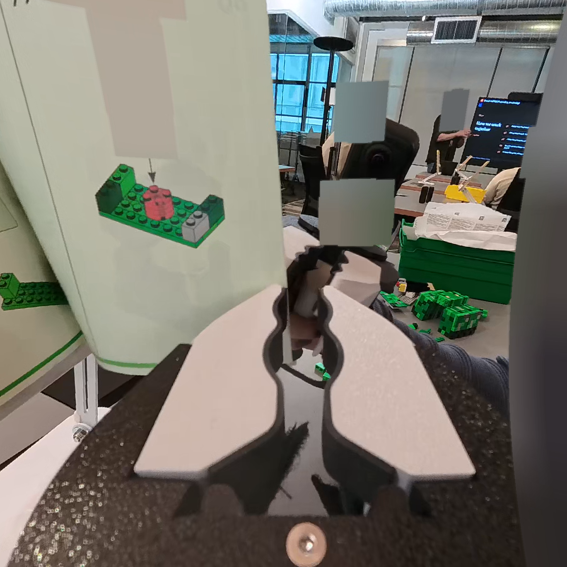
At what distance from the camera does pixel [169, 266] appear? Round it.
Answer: Roughly 15 centimeters.
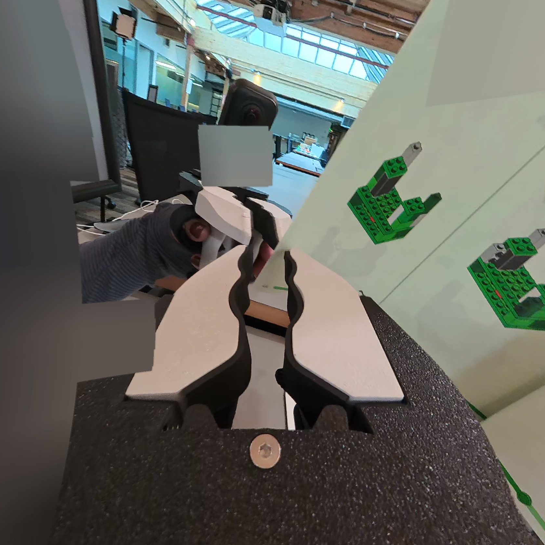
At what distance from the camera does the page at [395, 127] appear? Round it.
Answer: Roughly 12 centimeters.
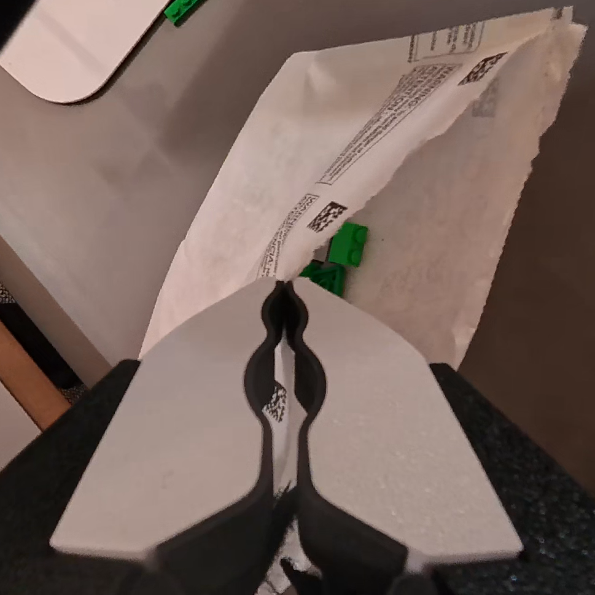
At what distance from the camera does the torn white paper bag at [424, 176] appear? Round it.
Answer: Roughly 23 centimeters.
